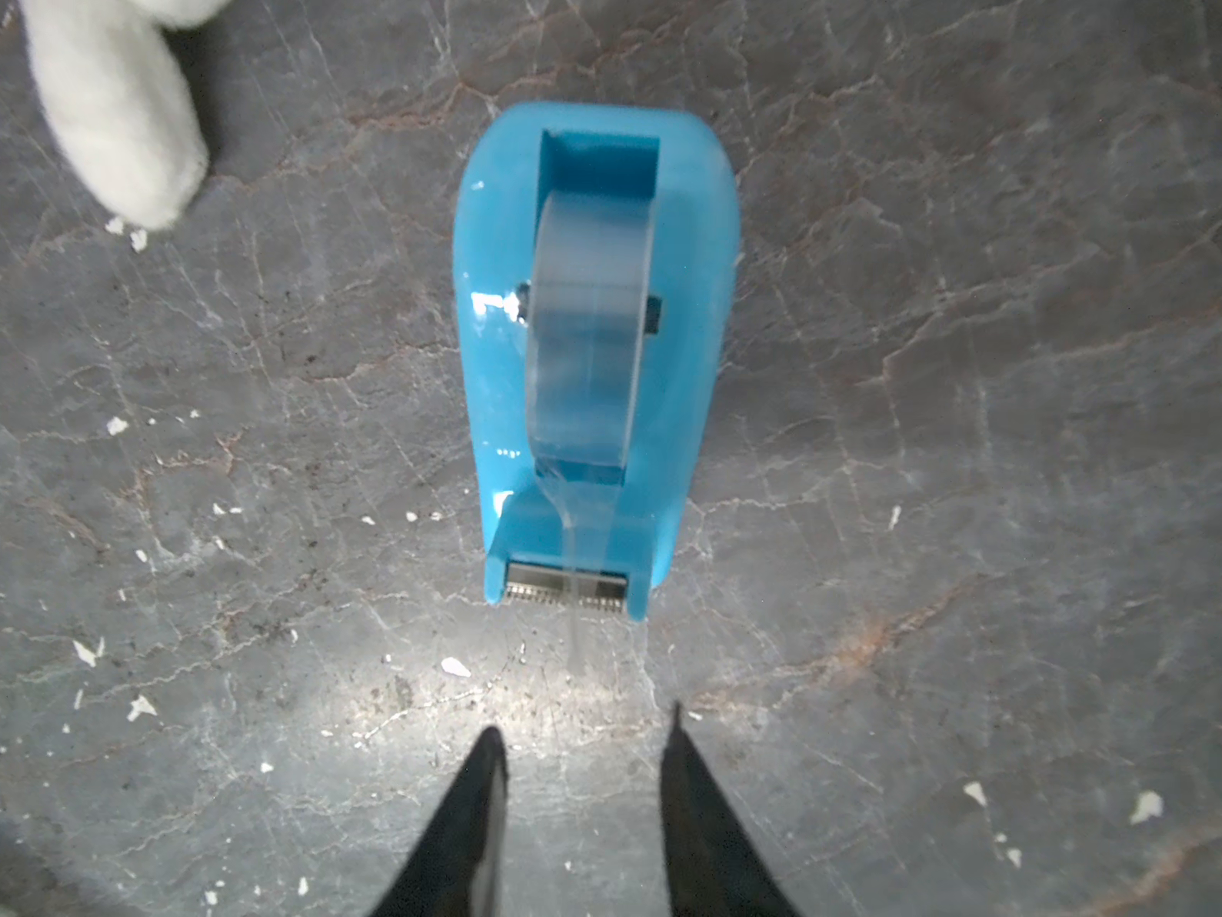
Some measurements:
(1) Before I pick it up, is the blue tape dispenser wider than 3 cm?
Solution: Yes.
